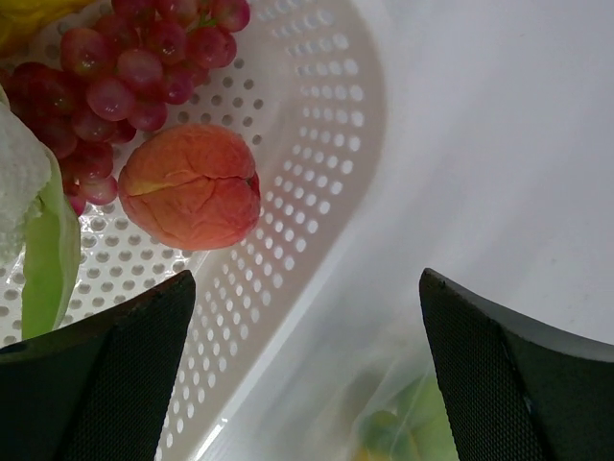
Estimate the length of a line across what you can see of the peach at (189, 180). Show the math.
Physical size ≈ 5.9 cm
Opposite edges: (189, 124), (189, 250)
Apparent size = 250 - 124 = 126 px
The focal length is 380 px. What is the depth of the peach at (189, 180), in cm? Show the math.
Depth = focal length · physical size / apparent size = 380 · 5.9 / 126 = 17.8 cm
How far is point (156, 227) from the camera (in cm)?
17.4
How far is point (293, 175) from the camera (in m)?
0.216
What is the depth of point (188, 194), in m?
0.166
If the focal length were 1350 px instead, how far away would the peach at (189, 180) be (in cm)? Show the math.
Depth = focal length · physical size / apparent size = 1350 · 5.9 / 126 = 63.2 cm
